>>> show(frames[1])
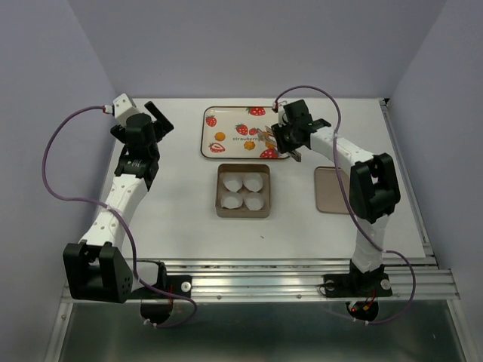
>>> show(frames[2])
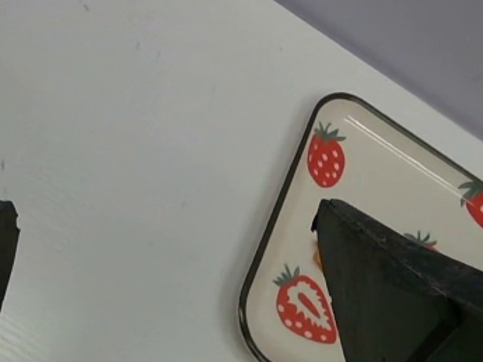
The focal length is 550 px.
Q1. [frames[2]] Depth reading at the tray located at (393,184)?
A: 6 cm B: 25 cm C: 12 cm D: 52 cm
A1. D

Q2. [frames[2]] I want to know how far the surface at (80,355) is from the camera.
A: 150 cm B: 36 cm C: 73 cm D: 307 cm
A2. B

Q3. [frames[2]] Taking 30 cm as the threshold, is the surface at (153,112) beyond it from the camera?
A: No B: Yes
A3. B

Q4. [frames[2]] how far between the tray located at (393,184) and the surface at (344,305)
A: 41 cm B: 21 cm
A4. A

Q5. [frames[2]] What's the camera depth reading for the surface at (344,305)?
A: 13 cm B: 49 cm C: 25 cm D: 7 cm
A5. A

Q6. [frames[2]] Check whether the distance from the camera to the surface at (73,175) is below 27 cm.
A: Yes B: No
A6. B

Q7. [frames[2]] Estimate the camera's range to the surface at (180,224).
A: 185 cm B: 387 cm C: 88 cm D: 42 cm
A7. D

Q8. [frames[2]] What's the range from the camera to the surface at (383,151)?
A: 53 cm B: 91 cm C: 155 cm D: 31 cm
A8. A

